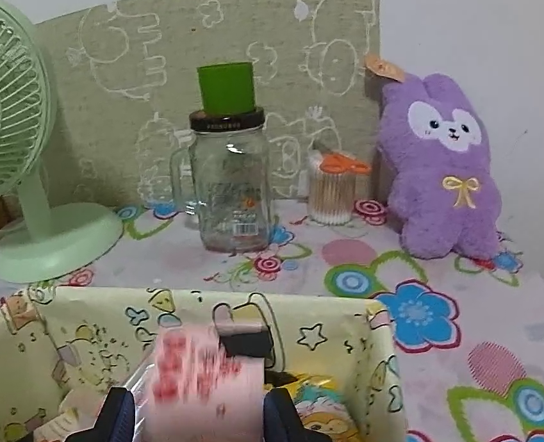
Input: Tell me the distance from the viewpoint to pixel (x=508, y=207).
Output: ~528 mm
Input: Camera-to-pixel (x=313, y=366) range?
Output: ~182 mm
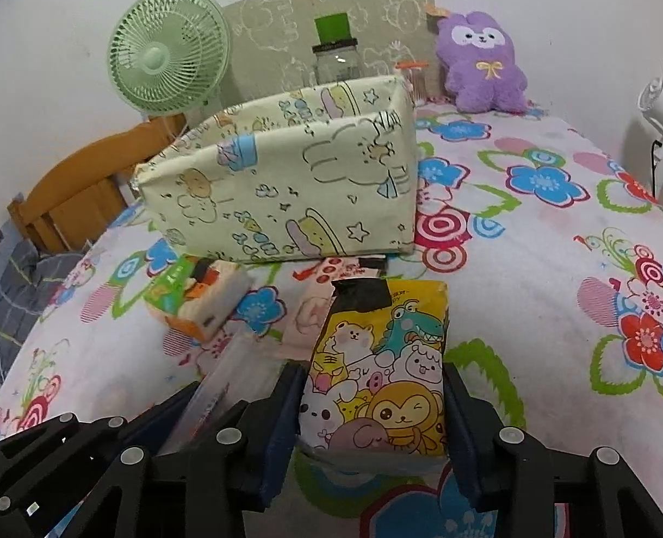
Input: Tell me the distance from the viewpoint to pixel (x=152, y=214).
Output: ~230 mm
Input: Camera-to-pixel (x=297, y=135) range?
Output: ~174 mm
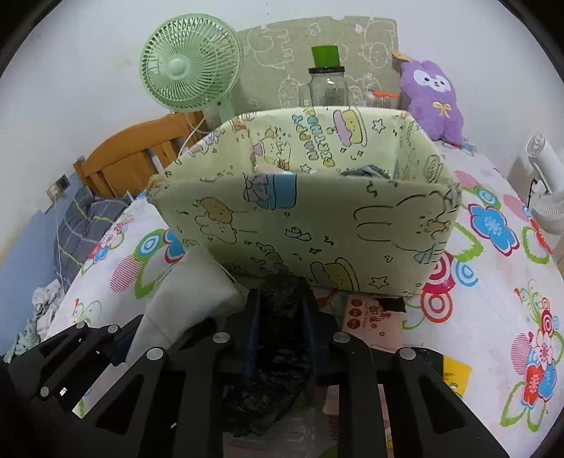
Input: Tell me the distance from the viewpoint to pixel (x=262, y=406).
Output: ~90 mm
Input: Camera-to-pixel (x=369, y=122) range?
Output: ~181 mm
